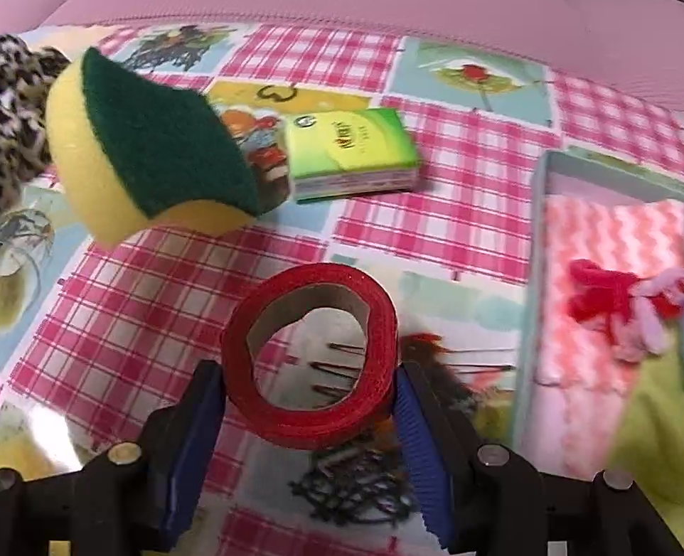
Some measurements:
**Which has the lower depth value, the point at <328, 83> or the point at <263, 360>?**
The point at <263, 360>.

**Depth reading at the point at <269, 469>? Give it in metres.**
0.154 m.

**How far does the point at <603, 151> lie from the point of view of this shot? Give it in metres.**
0.247 m.

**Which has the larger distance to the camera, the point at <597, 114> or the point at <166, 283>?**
The point at <597, 114>.

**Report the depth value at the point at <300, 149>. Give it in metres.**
0.211 m.

